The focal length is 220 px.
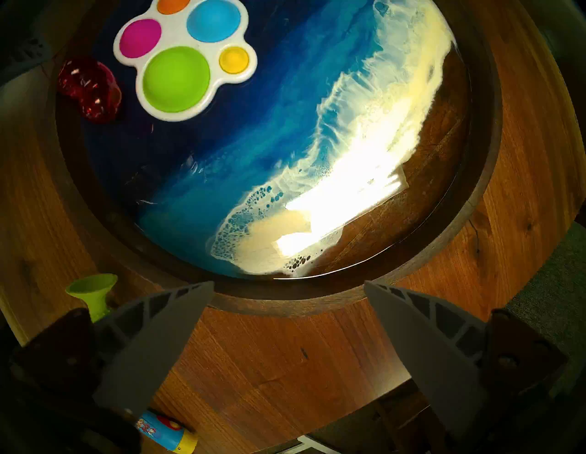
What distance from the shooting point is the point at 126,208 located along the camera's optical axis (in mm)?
188

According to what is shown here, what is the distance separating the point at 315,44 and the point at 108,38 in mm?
201

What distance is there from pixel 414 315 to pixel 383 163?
0.166m

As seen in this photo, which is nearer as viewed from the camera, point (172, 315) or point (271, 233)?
point (172, 315)

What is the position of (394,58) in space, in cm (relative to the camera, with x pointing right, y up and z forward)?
(10.2, 16.2, 19.0)

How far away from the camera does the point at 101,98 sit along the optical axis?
0.153m

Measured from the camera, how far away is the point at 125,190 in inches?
7.33

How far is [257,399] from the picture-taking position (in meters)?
0.249

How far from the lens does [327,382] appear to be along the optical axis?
0.839ft

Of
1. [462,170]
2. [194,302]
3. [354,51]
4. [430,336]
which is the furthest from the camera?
[462,170]

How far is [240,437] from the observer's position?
0.259m

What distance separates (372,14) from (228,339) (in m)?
0.370

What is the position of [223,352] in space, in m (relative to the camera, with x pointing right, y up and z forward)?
(-0.072, -0.141, 0.234)

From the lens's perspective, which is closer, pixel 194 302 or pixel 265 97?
pixel 194 302

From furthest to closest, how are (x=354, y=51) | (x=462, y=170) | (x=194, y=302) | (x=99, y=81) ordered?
(x=462, y=170) > (x=354, y=51) > (x=99, y=81) > (x=194, y=302)

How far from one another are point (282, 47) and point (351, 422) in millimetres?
1825

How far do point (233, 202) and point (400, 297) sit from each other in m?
0.155

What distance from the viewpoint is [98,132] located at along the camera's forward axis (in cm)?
17.4

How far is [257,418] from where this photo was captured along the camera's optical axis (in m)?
0.255

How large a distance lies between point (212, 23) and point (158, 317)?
22.4 centimetres

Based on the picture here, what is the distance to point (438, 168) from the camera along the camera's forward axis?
0.213 metres

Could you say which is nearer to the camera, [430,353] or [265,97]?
[430,353]

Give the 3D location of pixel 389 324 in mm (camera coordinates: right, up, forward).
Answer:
(43, -43, 91)
